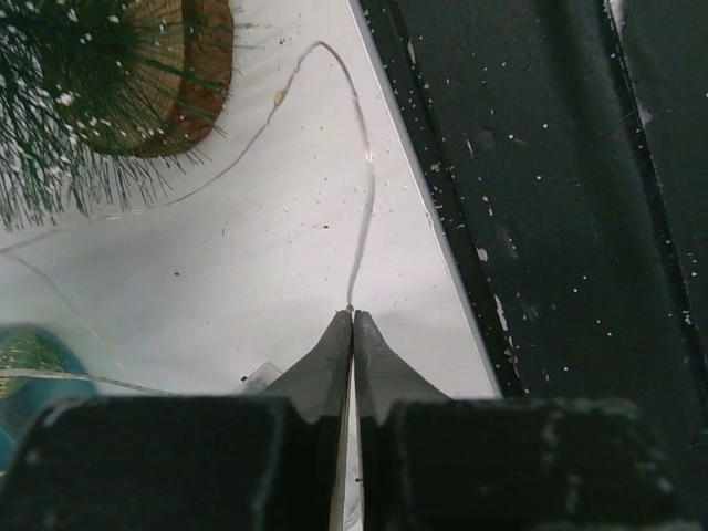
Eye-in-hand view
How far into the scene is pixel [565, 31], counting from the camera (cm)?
13 cm
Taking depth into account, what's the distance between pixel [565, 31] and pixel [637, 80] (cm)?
3 cm
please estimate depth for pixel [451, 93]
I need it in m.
0.15 m
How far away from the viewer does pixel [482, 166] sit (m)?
0.15 m
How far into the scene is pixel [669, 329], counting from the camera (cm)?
15 cm
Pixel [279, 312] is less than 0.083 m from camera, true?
no
